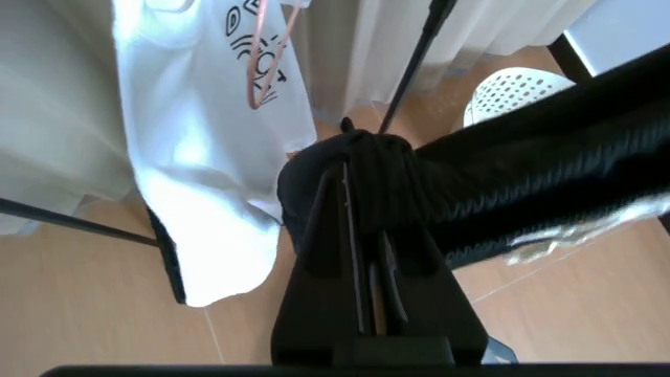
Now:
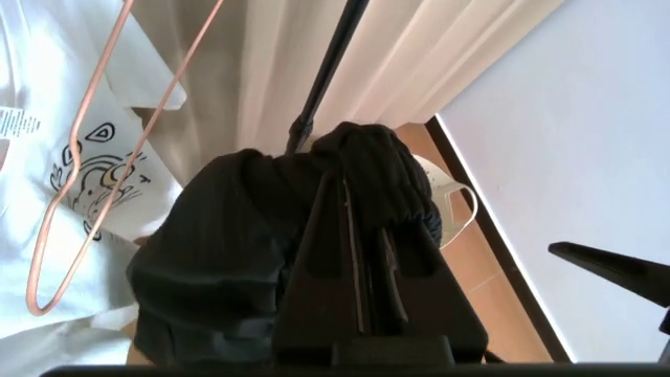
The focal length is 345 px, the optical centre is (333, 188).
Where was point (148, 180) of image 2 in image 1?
[284, 79]
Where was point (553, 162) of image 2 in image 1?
out of view
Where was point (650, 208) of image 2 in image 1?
out of view
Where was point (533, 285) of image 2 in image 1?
out of view
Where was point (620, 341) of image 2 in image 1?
out of view
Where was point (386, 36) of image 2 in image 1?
out of view
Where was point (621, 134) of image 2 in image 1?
out of view
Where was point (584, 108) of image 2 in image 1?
out of view
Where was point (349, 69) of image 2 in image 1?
out of view
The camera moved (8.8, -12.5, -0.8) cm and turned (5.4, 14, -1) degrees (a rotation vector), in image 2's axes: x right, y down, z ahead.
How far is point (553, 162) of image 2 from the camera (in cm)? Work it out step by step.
Same point in image 1: out of view, so can't triangulate
Depth by eye: about 122.2 cm
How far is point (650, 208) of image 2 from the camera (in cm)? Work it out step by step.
Same point in image 1: out of view, so can't triangulate
Depth by eye: about 101.2 cm
